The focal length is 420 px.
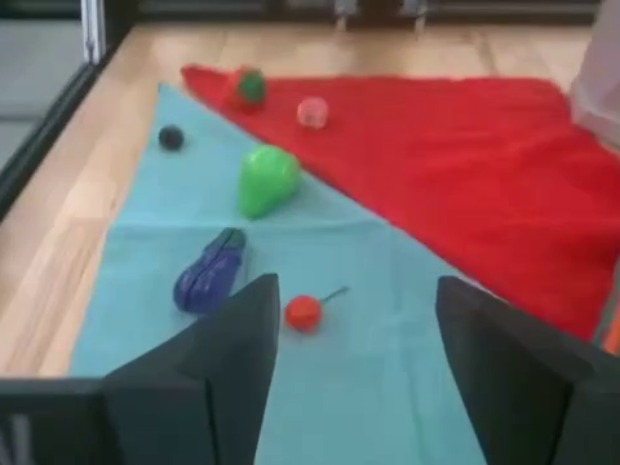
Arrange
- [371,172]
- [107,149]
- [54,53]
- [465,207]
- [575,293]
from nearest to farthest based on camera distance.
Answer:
1. [575,293]
2. [465,207]
3. [371,172]
4. [107,149]
5. [54,53]

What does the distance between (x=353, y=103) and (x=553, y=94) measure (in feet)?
0.745

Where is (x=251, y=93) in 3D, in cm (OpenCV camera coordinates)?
(-6.1, -14.4, 43.7)

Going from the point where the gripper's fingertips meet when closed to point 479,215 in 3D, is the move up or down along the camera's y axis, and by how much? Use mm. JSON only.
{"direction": "up", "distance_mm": 33}

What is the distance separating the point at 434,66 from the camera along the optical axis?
51.2 centimetres

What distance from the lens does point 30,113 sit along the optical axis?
0.475 m

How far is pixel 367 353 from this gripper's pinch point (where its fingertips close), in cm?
18.0

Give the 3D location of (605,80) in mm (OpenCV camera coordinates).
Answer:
(281, -145, 386)

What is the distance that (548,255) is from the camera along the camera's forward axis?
1.062ft

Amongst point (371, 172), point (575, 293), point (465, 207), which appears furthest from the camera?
point (371, 172)

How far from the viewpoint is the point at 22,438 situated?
37 mm

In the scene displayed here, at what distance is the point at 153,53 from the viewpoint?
556mm

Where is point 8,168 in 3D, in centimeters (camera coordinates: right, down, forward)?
(-29.0, -6.2, 40.9)

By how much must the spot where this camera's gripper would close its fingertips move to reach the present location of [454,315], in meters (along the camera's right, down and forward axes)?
(0.020, 0.002, -0.012)

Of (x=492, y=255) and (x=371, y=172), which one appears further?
(x=371, y=172)

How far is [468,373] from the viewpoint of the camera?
90 millimetres

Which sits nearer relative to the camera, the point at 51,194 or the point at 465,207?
the point at 465,207

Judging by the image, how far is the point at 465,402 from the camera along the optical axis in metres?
0.094

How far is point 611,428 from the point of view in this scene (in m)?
0.052

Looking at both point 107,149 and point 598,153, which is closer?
point 598,153

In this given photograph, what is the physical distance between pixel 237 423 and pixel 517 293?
0.283m

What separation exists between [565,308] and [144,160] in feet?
1.257

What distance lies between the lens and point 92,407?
35mm

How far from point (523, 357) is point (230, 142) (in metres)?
0.386

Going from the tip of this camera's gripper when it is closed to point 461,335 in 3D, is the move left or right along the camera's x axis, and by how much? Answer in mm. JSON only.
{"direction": "right", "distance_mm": 20}

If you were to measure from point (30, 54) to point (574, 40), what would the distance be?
28.71 inches

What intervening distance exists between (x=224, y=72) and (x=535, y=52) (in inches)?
15.58
